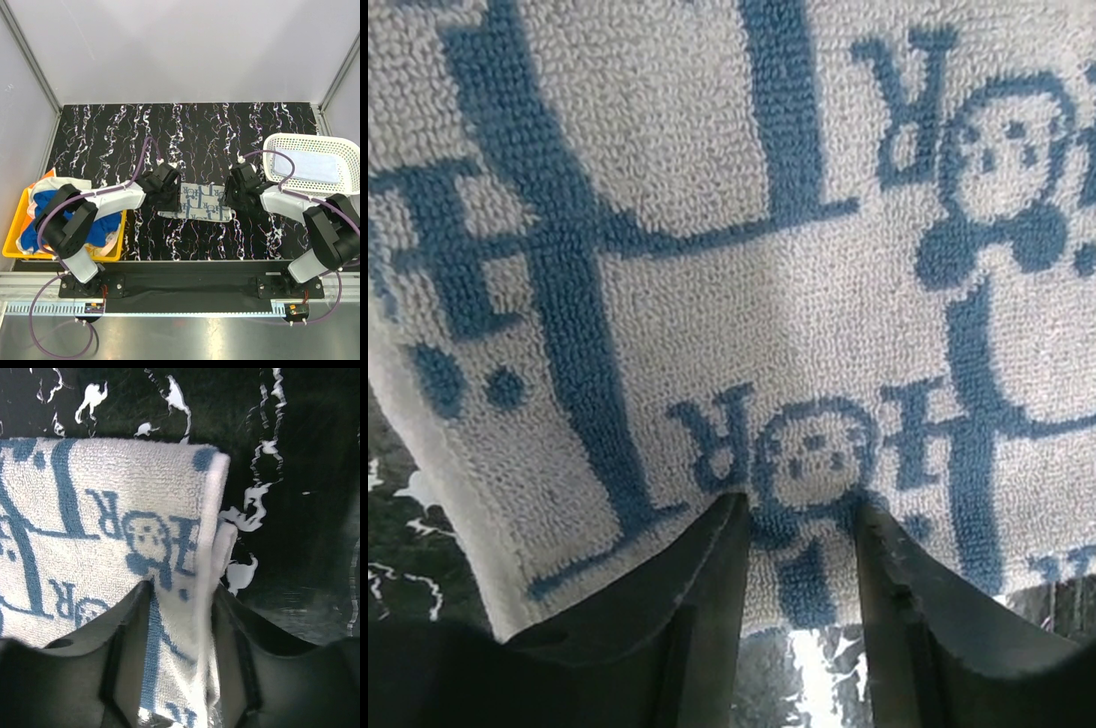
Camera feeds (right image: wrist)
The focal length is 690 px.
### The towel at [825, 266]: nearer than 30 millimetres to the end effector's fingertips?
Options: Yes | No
No

